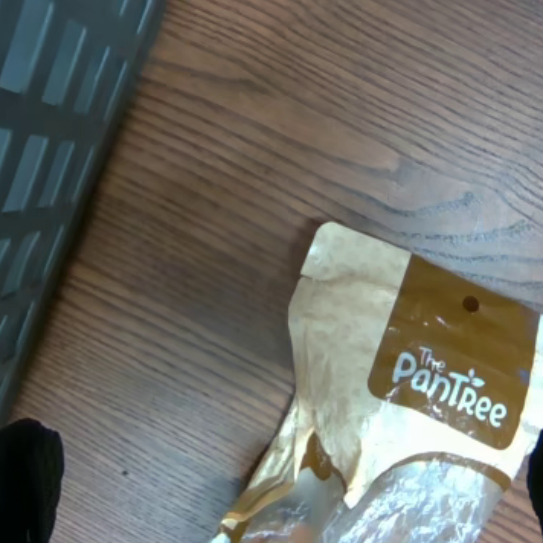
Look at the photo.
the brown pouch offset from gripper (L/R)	Right 0.06m.
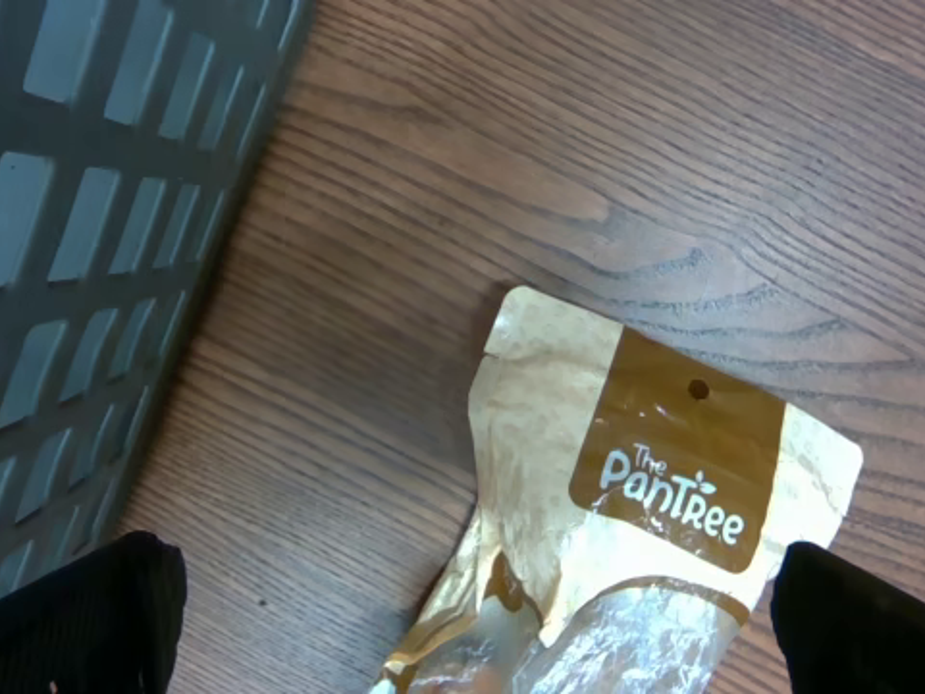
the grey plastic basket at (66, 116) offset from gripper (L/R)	Left 0.07m.
